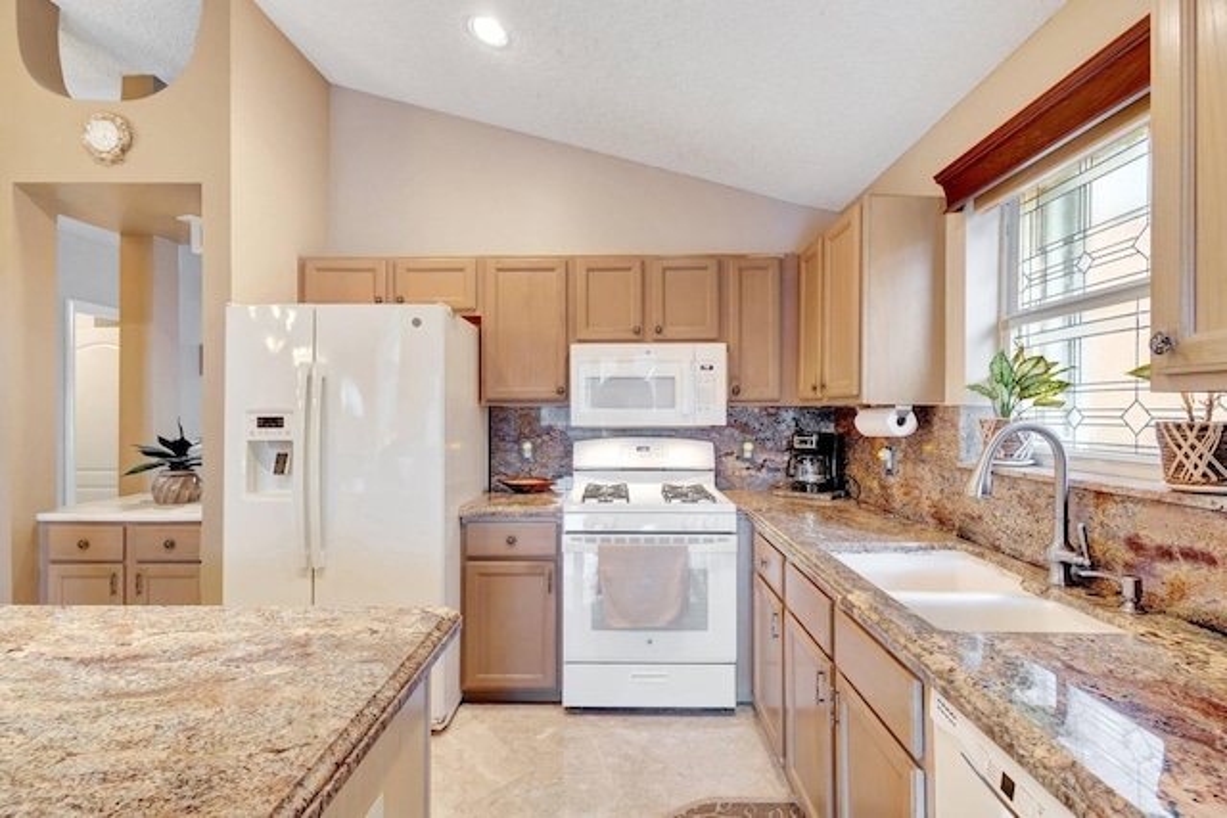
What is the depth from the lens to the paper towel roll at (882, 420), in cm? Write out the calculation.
Opposite edges: (854, 423), (917, 421)
Physical size parallel to the image plane ≈ 23.1 cm
Apparent size = √((917 − 854)² + (423 − 421)²) = 63 px
Focal length ≈ 560 px
Distance = focal length × physical size ÷ apparent size = 560 × 23.1 ÷ 63 = 205.3 cm
